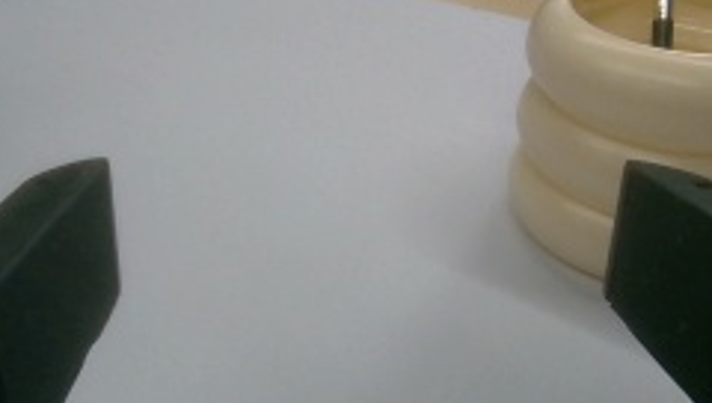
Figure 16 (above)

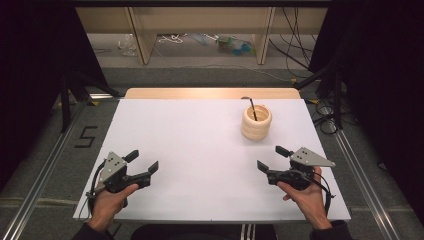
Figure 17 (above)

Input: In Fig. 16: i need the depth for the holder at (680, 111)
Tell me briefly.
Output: About 20.8 centimetres from the camera.
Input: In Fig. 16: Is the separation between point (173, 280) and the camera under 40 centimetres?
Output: yep
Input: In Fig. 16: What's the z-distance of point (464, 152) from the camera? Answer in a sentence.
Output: I'd estimate 34.1 centimetres.
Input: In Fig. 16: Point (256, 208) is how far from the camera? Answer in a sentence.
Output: The camera is 30.8 centimetres from point (256, 208).
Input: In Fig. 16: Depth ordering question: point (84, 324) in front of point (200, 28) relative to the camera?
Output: yep
